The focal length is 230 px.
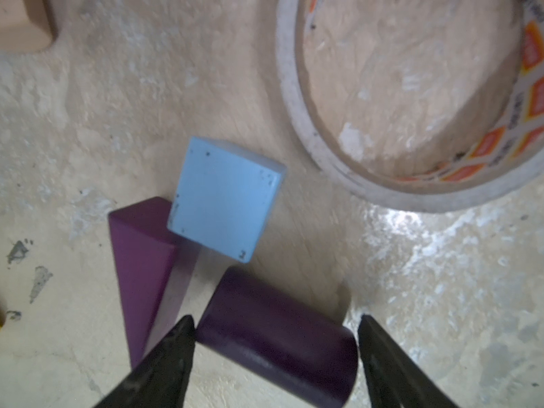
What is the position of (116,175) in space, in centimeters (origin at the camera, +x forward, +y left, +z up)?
(11.1, 7.4, 1.3)

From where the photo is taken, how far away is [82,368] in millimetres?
141

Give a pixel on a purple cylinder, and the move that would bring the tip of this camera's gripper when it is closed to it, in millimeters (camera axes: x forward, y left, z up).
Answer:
(273, 345), offset (-7, 2, -1)

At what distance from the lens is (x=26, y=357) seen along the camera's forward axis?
0.476ft

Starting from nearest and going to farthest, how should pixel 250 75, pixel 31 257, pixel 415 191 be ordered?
pixel 415 191 < pixel 250 75 < pixel 31 257

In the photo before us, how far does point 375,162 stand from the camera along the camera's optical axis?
0.296ft

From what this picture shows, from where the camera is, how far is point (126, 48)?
99 mm

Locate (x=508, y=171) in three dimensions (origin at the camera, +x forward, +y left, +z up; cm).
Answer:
(6.6, -7.0, 0.9)

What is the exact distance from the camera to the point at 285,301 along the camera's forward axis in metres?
0.10

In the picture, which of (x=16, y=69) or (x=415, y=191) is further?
(x=16, y=69)

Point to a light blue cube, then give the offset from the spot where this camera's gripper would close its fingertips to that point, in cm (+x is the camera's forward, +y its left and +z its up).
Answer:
(227, 198), offset (-2.2, 1.7, 5.2)

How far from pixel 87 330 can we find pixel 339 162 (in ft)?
0.53

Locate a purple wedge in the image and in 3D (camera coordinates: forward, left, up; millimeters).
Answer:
(142, 264), at (82, 46, -20)

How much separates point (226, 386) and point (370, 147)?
0.451ft

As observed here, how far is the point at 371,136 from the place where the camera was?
89mm

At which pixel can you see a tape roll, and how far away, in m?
[293, 106], 0.070 m

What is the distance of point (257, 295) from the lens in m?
0.10

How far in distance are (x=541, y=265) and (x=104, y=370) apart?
22.8cm

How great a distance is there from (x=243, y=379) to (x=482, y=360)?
0.12 m

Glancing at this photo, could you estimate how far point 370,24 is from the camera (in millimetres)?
81

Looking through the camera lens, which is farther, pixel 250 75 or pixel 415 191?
pixel 250 75
